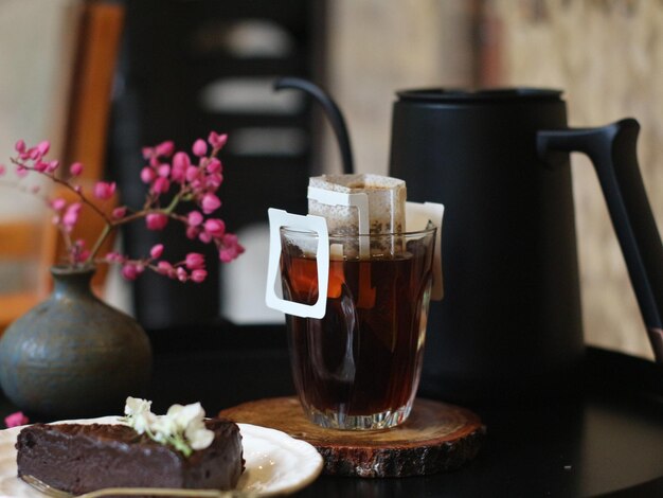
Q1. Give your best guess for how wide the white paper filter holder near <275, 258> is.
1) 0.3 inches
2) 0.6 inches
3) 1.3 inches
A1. 3

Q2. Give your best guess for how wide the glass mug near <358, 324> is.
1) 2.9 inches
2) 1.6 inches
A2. 1

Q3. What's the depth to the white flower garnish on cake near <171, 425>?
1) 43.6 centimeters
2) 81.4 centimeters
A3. 2

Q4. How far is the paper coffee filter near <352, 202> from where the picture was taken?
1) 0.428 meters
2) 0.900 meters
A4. 2

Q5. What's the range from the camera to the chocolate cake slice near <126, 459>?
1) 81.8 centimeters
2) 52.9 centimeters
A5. 1

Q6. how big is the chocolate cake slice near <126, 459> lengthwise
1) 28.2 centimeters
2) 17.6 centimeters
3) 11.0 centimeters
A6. 3

